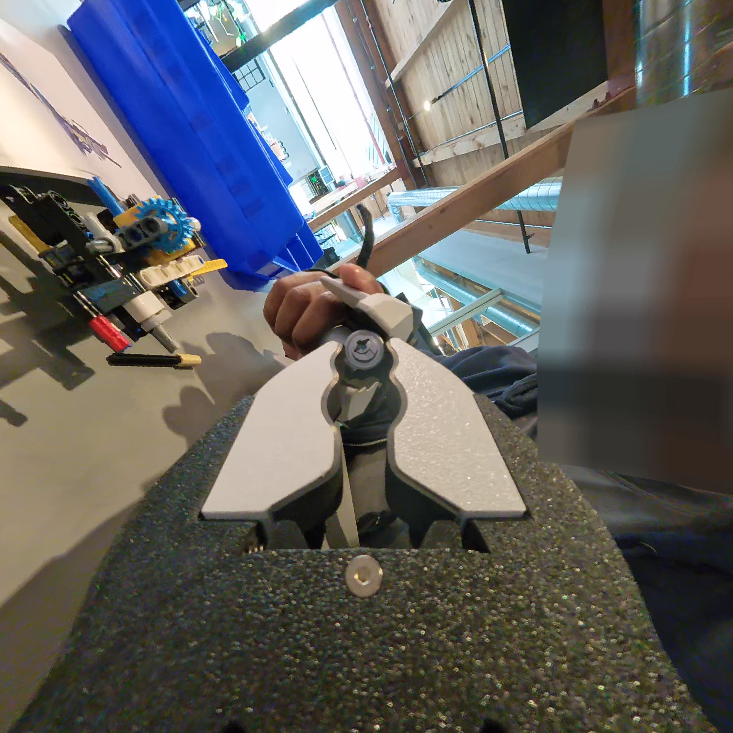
Question: If you measured from the camera, would the surface at (167, 125) or the surface at (449, 407) be closer?
Answer: The surface at (449, 407).

Question: Of the surface at (693, 643) and the surface at (671, 41), which sits deeper in the scene?
Answer: The surface at (671, 41).

Question: What depth does the camera see the surface at (314, 719) at?
Answer: 3.7 centimeters.

Question: Given the surface at (570, 704) and the surface at (358, 60), return the one farther from the camera.
Answer: The surface at (358, 60).

Question: How far does the surface at (167, 125) sit from the surface at (358, 60)?
Answer: 631.6 centimeters.

Question: Find the real distance, not the image one, between the surface at (671, 41) and the surface at (693, 643).
Answer: 223.5 centimeters.

